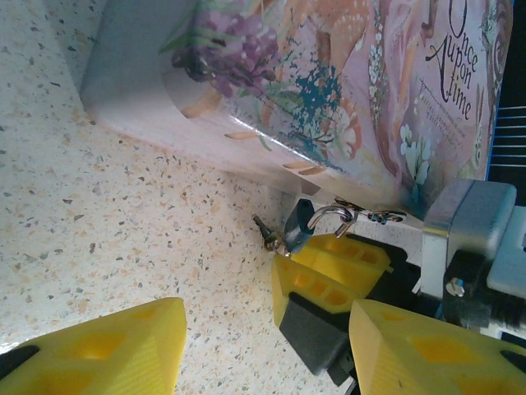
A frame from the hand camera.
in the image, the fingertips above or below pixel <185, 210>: below
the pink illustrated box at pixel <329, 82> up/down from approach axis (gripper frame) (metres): 0.06 up
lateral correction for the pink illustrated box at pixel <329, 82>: right
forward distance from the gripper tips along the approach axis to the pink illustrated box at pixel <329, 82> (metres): 0.03
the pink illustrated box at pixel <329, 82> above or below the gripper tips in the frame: above
